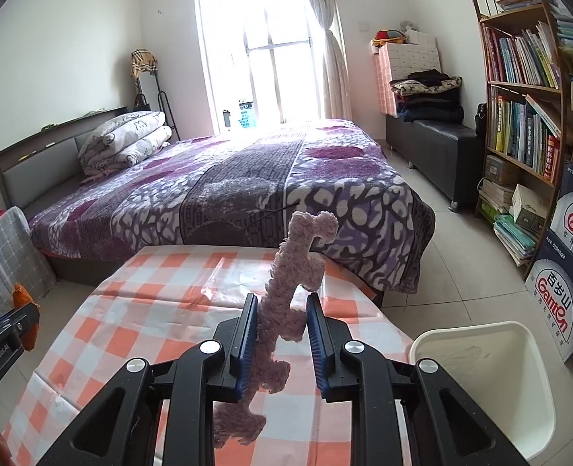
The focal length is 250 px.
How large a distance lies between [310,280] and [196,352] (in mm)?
66

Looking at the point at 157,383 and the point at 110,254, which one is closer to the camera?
the point at 157,383

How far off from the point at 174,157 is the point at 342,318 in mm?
1307

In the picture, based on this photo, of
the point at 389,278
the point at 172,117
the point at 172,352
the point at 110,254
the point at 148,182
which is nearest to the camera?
the point at 172,352

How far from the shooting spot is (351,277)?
0.509 metres

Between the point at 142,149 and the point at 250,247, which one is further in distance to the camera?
the point at 142,149

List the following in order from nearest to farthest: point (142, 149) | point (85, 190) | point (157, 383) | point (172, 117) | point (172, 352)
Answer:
point (157, 383) < point (172, 352) < point (85, 190) < point (142, 149) < point (172, 117)

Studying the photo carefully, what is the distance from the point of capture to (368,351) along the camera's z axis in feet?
0.238

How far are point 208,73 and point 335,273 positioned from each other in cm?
263.7

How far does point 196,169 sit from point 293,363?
2.329 feet

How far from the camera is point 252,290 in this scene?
38.0cm

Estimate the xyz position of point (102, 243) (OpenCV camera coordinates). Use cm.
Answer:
(-59.9, 2.8, 63.5)

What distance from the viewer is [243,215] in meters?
0.518

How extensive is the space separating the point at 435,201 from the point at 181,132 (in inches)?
100.22

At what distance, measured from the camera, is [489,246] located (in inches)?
29.95

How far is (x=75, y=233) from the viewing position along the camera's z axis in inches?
26.12

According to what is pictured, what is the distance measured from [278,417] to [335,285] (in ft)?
0.763

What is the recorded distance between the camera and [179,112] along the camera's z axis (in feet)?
7.587

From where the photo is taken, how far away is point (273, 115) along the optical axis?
2351 millimetres

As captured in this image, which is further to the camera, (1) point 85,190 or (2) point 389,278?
(1) point 85,190

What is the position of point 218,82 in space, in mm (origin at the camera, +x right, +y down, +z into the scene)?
(-735, -1657, 2252)

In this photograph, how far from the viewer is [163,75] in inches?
81.76

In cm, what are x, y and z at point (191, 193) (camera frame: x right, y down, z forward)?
(-24.1, -10.1, 58.4)
